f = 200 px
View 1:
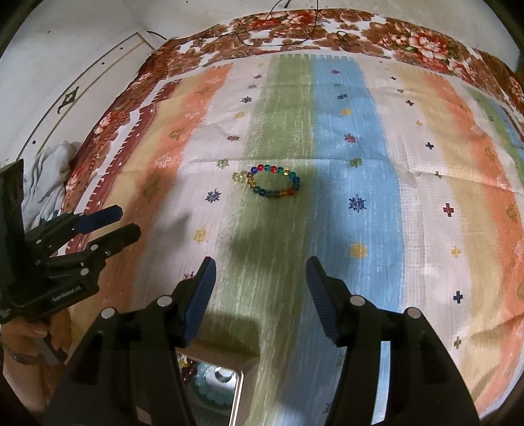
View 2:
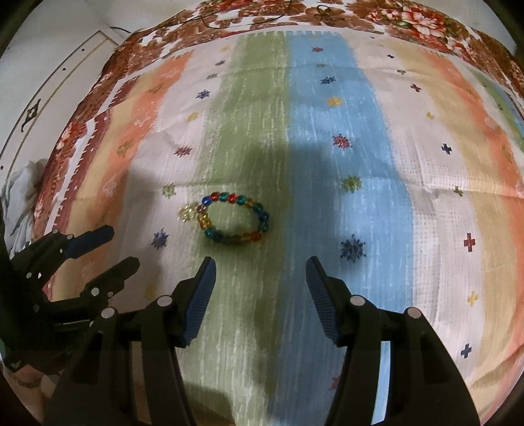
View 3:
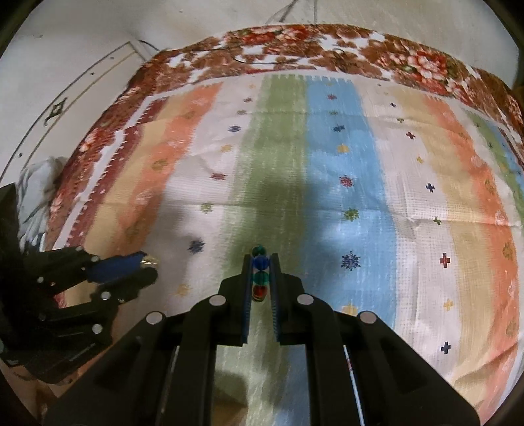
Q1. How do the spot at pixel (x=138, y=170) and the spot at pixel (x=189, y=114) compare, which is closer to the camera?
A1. The spot at pixel (x=138, y=170).

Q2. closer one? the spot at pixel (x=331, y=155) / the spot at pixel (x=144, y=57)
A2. The spot at pixel (x=331, y=155).

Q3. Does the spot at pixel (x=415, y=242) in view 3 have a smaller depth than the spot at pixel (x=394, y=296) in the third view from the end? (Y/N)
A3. N.

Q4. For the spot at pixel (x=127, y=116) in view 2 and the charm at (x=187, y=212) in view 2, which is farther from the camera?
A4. The spot at pixel (x=127, y=116) in view 2.

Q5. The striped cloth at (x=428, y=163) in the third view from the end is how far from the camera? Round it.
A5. 0.22 m.

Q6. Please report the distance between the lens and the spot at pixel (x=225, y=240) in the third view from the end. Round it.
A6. 0.25 m.

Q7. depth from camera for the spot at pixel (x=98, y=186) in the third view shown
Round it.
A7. 0.37 m.

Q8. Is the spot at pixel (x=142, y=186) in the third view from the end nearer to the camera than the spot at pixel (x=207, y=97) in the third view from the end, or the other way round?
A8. The spot at pixel (x=142, y=186) in the third view from the end.

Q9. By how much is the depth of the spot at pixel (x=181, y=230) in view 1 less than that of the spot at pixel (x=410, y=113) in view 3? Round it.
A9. 0.06 m.

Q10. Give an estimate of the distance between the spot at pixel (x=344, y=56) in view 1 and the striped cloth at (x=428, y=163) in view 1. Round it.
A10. 0.39 m.

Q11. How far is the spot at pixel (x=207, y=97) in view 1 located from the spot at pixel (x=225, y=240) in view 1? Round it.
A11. 0.36 m.

